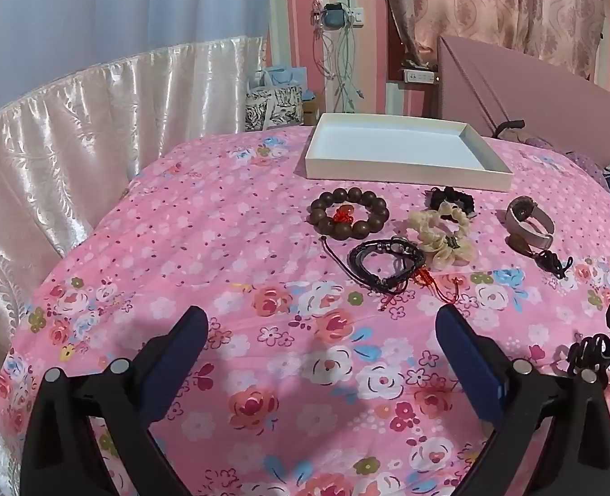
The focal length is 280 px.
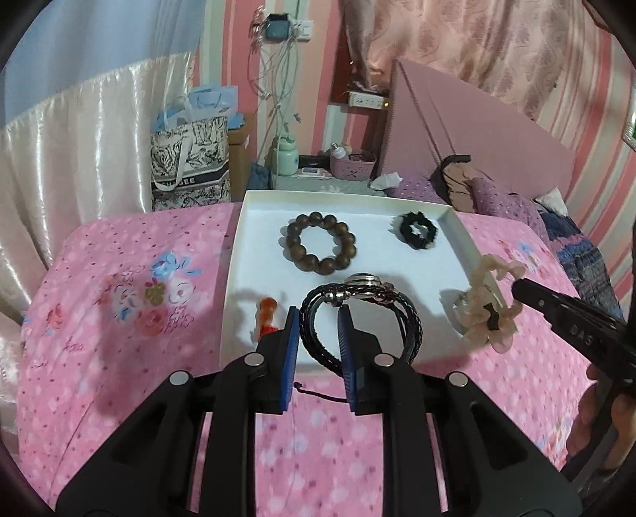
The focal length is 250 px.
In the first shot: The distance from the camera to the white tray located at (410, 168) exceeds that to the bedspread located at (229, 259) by 7.5 cm.
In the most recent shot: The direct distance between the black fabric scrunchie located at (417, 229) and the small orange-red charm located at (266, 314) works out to 26.3 cm.
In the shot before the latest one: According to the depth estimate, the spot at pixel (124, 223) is 34.2 cm from the camera.
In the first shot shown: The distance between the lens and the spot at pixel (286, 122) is 87.1 cm.
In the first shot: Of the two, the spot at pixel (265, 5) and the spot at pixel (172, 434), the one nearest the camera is the spot at pixel (172, 434).
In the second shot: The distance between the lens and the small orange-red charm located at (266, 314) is 23.2 cm.
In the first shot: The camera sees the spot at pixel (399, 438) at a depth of 14.5 cm.
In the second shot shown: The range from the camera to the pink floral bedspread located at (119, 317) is 19.0 cm.
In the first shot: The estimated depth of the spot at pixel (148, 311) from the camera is 23.0 cm.
